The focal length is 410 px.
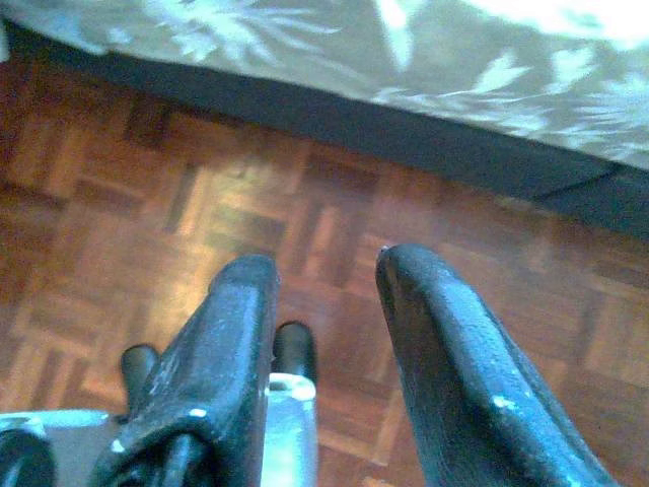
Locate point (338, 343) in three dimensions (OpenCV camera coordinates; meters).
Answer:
(0.026, 0.172, 0.682)

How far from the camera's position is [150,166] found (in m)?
0.704

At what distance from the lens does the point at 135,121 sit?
707mm

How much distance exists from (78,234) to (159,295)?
17.7cm

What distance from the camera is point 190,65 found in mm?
478

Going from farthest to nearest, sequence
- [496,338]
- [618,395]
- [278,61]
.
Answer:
[618,395], [278,61], [496,338]

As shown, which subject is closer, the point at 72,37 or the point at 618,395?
the point at 72,37

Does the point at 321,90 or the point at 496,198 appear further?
the point at 496,198

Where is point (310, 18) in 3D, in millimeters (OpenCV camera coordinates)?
(-10, -188, 345)

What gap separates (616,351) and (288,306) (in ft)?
1.833

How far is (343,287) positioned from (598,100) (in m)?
0.443

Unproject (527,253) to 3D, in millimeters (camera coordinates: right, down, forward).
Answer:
(346, 22, 686)

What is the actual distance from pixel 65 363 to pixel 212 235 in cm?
33.0

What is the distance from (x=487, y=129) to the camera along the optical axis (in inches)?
17.37

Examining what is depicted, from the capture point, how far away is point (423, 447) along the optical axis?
7.3cm

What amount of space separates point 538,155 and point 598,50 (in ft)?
0.578

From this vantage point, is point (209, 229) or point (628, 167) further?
point (209, 229)

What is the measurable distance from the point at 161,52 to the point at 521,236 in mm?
603

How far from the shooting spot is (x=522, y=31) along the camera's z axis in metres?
0.304

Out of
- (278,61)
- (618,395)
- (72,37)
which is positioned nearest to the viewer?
(278,61)

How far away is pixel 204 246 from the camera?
69.6 centimetres

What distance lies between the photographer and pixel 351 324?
0.683 meters

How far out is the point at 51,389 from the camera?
2.265 ft
